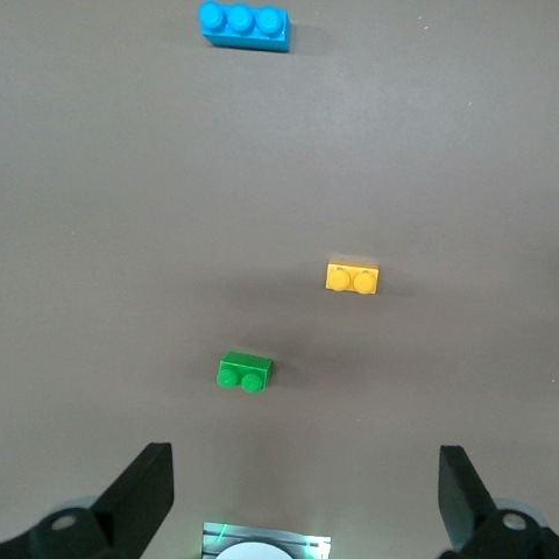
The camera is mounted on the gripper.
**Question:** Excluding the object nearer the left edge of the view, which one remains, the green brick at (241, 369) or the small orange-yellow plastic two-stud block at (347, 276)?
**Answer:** the small orange-yellow plastic two-stud block

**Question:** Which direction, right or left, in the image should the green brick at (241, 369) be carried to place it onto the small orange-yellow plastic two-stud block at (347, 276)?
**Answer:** right

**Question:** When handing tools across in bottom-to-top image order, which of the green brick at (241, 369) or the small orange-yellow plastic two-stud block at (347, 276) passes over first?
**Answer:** the green brick

